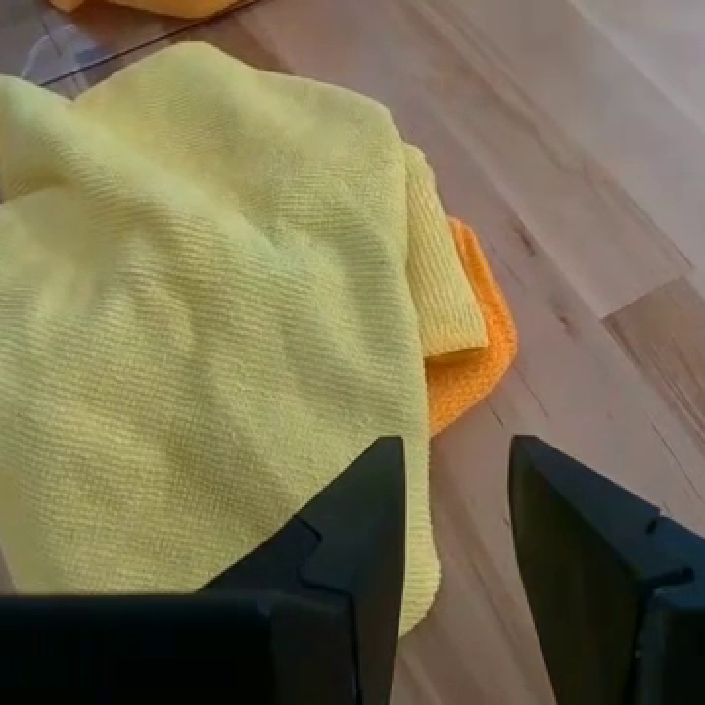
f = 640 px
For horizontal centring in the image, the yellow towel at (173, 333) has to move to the right.
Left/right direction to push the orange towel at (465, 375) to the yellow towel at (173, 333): left.
